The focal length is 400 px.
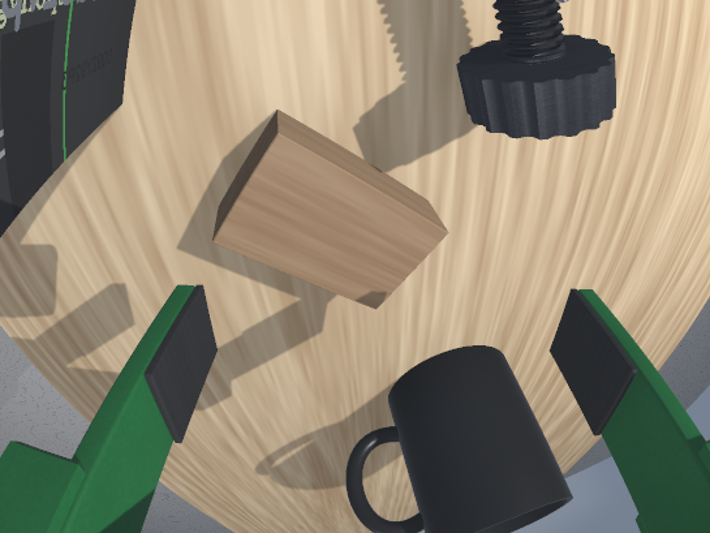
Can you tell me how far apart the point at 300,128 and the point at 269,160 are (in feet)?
0.061

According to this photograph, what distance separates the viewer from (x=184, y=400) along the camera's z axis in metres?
0.076

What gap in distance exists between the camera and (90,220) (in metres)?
0.127

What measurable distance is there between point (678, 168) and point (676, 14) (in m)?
0.089

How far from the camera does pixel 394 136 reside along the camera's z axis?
131 mm

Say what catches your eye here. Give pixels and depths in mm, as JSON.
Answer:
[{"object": "mug", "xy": [463, 452], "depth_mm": 176}, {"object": "block", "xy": [325, 215], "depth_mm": 120}, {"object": "box", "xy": [21, 78], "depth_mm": 44}, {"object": "bolt", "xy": [534, 57], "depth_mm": 88}]

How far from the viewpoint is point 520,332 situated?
0.740ft

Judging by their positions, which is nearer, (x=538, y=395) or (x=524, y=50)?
(x=524, y=50)

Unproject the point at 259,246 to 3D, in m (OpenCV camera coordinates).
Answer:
(-0.030, -0.006, 0.123)

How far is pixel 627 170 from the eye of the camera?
0.522 feet

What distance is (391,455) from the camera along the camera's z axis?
0.311 meters

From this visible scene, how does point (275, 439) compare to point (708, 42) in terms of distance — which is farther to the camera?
point (275, 439)

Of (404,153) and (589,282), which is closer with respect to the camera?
(404,153)

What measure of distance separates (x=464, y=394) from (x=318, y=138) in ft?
0.494

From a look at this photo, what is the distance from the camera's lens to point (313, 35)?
0.104 meters

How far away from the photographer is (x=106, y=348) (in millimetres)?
171

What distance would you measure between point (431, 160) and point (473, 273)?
0.066 m

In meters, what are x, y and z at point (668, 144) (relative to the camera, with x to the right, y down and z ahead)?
(0.163, -0.062, 0.153)
